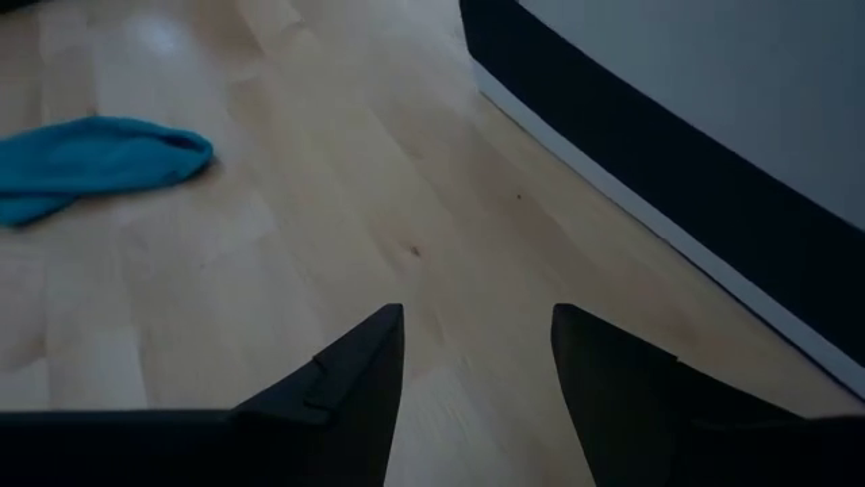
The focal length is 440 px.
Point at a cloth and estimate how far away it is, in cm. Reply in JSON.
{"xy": [91, 156], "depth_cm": 28.2}
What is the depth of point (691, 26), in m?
0.14
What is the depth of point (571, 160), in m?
0.26
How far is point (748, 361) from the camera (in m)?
0.19
